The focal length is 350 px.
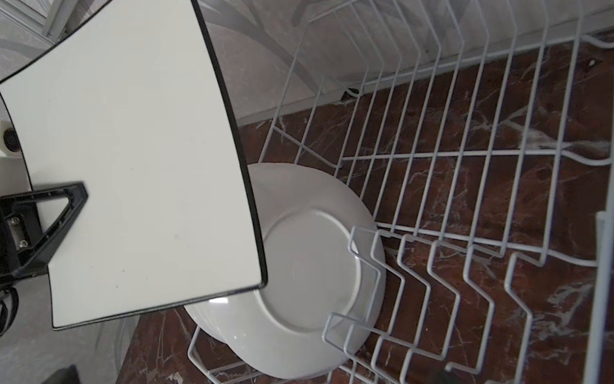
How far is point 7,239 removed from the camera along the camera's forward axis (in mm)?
257

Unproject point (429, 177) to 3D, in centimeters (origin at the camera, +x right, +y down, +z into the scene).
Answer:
(12.9, -1.6, 41.4)

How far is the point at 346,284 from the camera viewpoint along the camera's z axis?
0.352m

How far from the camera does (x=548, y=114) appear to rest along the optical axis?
37.4 cm

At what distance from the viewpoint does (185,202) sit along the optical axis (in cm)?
22.7

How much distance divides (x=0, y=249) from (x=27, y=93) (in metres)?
0.128

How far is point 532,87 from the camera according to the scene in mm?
390

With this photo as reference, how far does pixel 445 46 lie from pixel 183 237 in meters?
0.410

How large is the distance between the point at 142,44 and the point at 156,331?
0.586 m

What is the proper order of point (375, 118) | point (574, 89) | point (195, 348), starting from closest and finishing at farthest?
1. point (574, 89)
2. point (375, 118)
3. point (195, 348)

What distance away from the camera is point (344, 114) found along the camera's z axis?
0.555 meters

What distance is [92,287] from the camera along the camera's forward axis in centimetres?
26.0

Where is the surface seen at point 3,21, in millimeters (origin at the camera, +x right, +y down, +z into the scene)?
(-594, -314, 586)

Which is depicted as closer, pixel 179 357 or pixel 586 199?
pixel 586 199

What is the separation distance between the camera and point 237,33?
55.8 cm

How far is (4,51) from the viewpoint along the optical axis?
1.931ft

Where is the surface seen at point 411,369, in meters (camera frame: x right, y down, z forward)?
(0.094, 0.157, 0.356)

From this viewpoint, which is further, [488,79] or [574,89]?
[488,79]

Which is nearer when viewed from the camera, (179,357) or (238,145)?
(238,145)

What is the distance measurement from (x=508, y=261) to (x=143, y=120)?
1.077 ft

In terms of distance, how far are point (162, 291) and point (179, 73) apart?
0.470 ft

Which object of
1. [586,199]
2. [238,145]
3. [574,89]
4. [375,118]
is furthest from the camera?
[375,118]

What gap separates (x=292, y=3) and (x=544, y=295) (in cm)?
41.4
